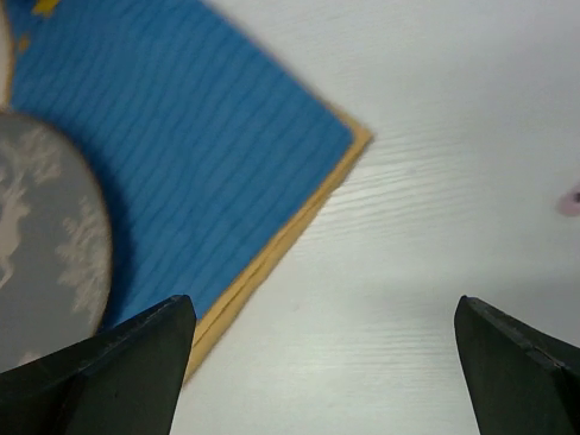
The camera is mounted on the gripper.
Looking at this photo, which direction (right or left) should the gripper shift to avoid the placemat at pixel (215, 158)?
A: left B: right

B

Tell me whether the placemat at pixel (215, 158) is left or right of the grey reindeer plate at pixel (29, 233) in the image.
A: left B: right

B

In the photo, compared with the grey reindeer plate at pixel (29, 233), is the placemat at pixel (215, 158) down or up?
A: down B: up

B

